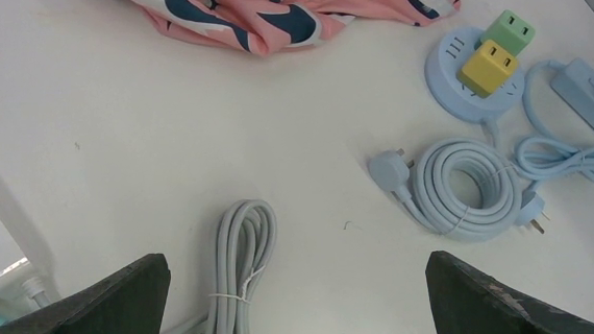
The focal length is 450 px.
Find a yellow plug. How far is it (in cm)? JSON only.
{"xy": [489, 65], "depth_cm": 44.1}
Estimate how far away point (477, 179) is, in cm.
45.6
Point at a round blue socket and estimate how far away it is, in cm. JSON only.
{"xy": [459, 98], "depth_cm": 47.5}
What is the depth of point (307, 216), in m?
0.411
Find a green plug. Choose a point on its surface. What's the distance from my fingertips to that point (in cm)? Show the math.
Where the fingertips would meet: at (297, 260), depth ≈ 14.9 cm
Green plug: at (511, 31), depth ≈ 45.6 cm
Ahead = object depth - fingertip depth = 45.6 - 14.9 = 30.7 cm
Right of the fingertips ≈ 21.4 cm
Down from the fingertips ≈ -19.4 cm
Total distance = √(ahead² + right² + down²) = √(30.7² + 21.4² + (-19.4)²) = 42.2 cm
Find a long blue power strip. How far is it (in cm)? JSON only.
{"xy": [584, 88], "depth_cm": 52.4}
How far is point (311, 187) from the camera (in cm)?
42.2
